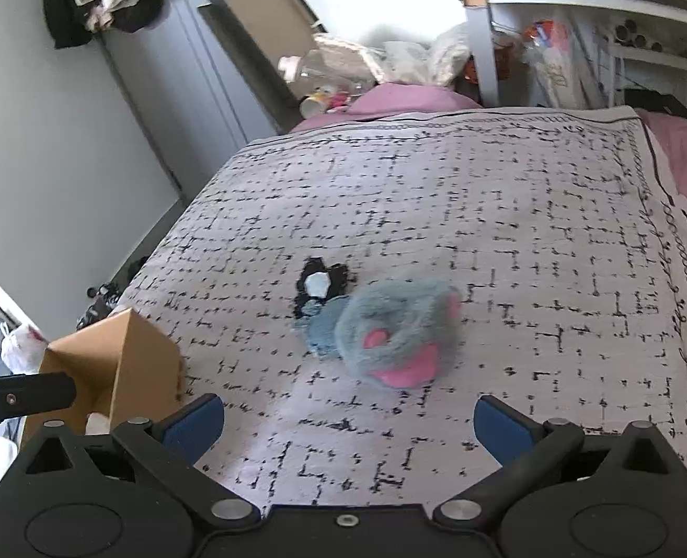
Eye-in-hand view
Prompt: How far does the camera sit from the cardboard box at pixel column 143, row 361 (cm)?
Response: 31.9

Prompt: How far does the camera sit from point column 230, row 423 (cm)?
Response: 33.3

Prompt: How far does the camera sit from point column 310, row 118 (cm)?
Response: 81.7

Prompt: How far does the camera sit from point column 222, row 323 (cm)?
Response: 42.8

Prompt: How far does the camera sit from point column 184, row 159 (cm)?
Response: 159.9

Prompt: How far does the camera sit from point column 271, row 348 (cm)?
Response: 38.3

